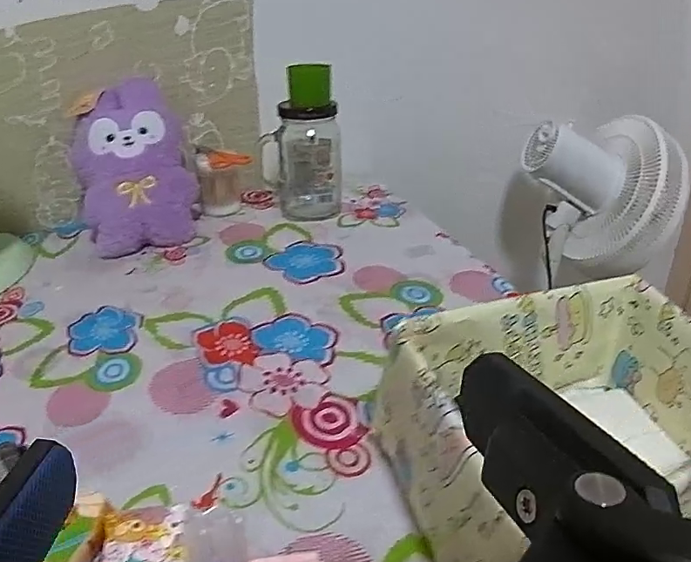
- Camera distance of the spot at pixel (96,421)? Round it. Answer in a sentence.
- The spot at pixel (96,421) has a depth from the camera of 0.36 meters.
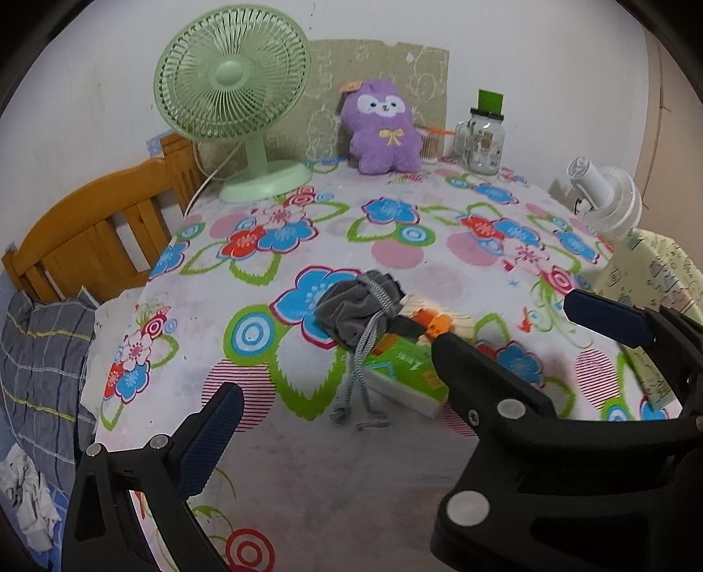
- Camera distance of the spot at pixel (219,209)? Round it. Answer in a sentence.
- The spot at pixel (219,209) has a depth from the camera of 0.39 meters.
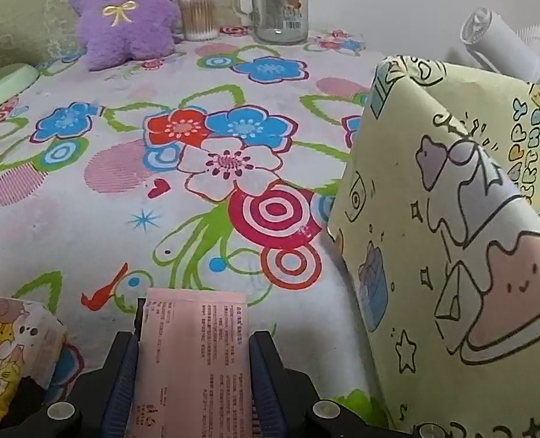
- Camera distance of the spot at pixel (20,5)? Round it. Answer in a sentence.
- The spot at pixel (20,5) has a depth from the camera of 0.41 meters.
